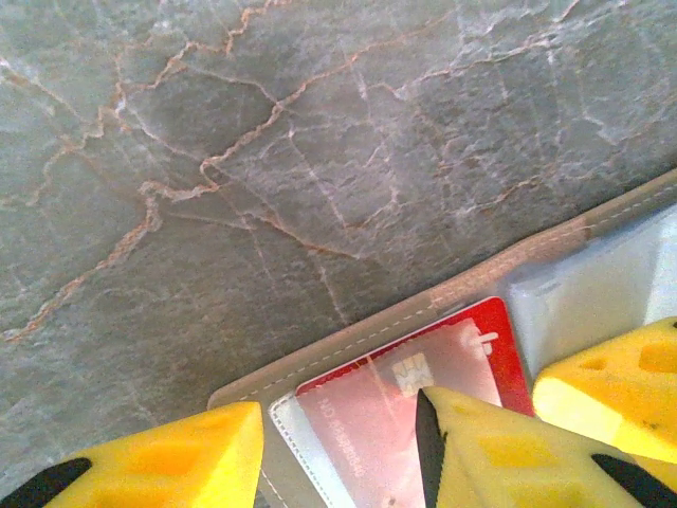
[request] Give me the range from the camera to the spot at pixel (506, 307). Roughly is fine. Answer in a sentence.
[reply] The spot at pixel (506, 307) is at a depth of 11 centimetres.
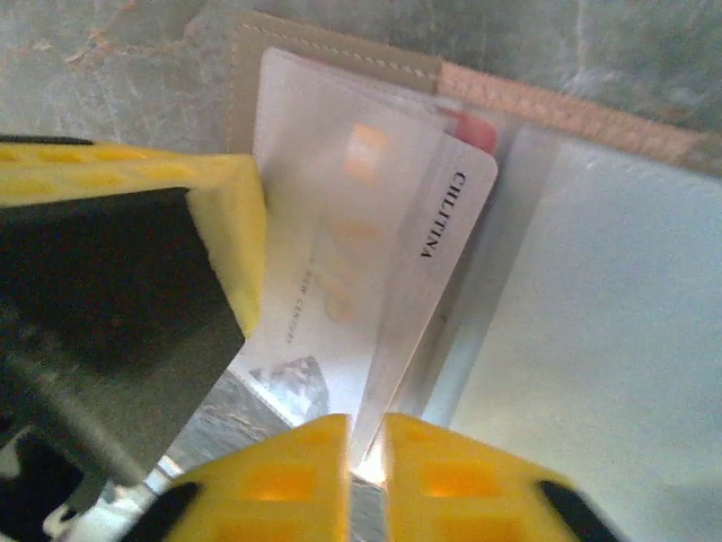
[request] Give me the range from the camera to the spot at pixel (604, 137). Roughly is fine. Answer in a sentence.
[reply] The spot at pixel (604, 137) is at a depth of 7 centimetres.
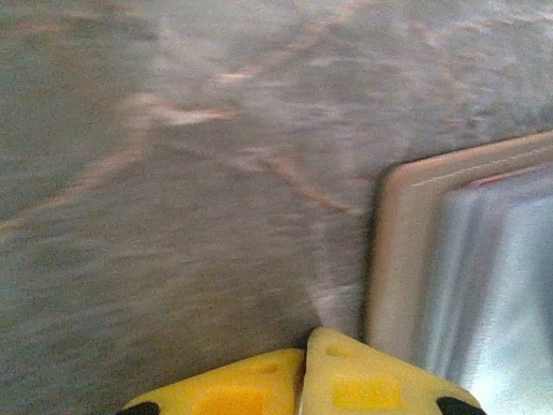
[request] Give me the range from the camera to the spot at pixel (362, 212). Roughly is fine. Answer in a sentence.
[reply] The spot at pixel (362, 212) is at a depth of 8 centimetres.
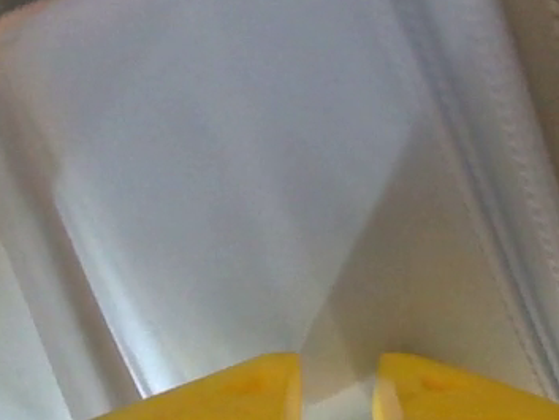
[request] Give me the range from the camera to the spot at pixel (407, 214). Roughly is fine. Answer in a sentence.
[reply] The spot at pixel (407, 214) is at a depth of 9 centimetres.
